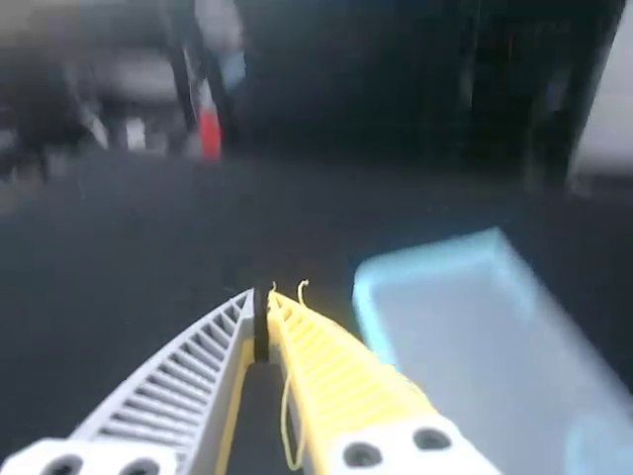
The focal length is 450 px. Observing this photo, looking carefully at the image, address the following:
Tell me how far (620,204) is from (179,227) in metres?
0.459

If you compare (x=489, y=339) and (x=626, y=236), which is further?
(x=626, y=236)

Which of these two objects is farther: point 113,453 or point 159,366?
point 159,366

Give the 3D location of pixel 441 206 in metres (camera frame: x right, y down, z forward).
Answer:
(0.145, -0.027, 0.480)

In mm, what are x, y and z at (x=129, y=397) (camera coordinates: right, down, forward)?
(-33, 31, 86)

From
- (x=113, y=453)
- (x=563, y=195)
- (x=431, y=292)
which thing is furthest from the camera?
(x=563, y=195)

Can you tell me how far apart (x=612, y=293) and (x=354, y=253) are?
214 millimetres

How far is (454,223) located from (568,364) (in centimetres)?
17.5

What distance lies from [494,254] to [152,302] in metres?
0.309

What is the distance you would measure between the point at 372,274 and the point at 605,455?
0.204m

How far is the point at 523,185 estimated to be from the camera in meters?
0.502

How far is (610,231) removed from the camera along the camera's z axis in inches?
16.90

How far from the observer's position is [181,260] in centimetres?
43.5

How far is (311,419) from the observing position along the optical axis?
0.084 metres

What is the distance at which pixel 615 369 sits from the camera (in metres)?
0.311

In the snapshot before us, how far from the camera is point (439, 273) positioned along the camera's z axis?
1.305ft

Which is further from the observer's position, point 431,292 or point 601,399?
point 431,292

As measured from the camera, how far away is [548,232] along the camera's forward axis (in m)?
0.434

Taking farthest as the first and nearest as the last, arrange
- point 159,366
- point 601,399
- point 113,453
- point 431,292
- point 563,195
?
1. point 563,195
2. point 431,292
3. point 601,399
4. point 159,366
5. point 113,453

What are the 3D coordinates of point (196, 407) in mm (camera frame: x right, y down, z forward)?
(-21, 33, 86)

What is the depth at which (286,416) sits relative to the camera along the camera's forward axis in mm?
298

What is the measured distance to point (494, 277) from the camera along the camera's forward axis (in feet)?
1.280
